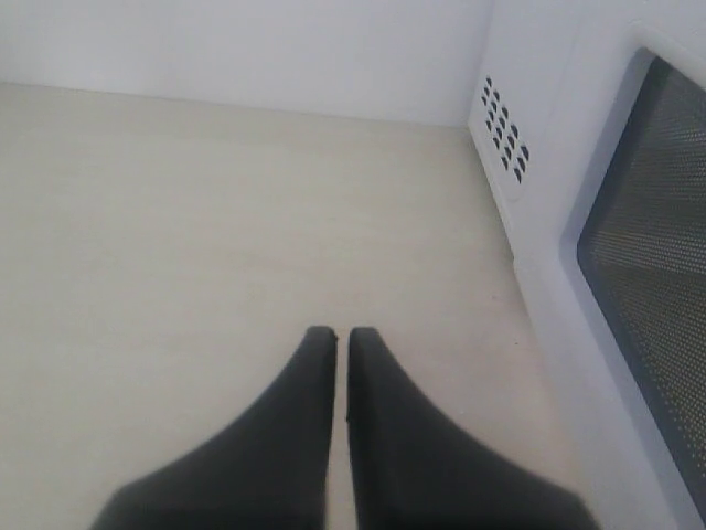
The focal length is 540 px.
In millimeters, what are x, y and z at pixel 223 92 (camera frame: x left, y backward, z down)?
(154, -657, -179)

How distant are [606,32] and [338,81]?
382 millimetres

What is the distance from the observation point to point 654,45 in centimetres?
24.8

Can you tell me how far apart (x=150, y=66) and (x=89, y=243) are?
299 mm

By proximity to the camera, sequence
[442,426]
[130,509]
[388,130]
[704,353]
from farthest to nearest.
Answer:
[388,130]
[704,353]
[442,426]
[130,509]

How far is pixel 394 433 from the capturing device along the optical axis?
74 mm

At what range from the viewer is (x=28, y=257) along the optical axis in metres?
0.41

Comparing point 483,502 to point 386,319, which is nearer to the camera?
point 483,502

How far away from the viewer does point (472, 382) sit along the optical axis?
0.35 metres

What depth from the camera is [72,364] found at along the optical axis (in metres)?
0.33

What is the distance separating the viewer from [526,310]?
1.334 feet

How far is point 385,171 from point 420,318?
0.731 ft

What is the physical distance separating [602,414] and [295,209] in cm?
31.2

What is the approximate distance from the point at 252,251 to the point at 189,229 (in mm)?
61

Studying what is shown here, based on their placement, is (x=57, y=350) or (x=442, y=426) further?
(x=57, y=350)

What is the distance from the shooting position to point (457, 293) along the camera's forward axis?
1.369 feet

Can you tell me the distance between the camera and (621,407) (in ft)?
0.82

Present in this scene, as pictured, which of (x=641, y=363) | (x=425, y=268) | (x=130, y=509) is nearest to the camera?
(x=130, y=509)

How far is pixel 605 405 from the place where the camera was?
0.850ft

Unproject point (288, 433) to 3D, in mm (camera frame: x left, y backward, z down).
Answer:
(8, -73, 26)

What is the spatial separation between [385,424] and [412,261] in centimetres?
37.2

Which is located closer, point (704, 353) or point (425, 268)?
point (704, 353)

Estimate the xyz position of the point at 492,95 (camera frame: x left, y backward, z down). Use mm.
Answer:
(-138, -530, -141)
